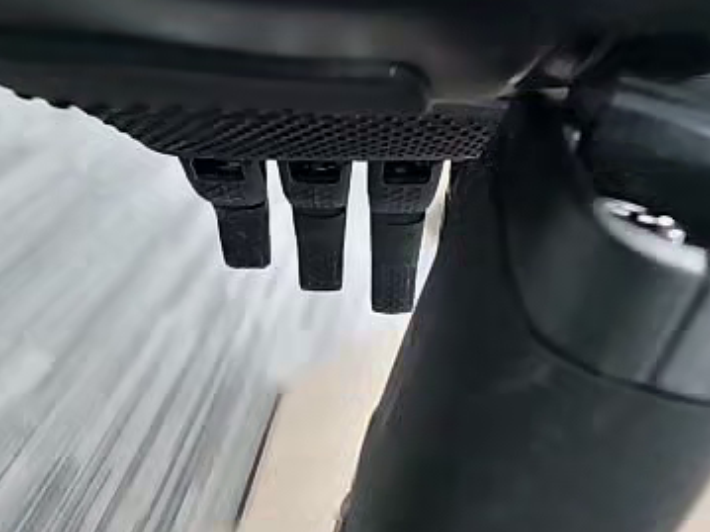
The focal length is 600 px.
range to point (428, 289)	2.6in.
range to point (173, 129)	3.6in.
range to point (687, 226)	2.3in.
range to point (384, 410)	2.9in.
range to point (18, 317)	31.3in.
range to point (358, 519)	2.9in.
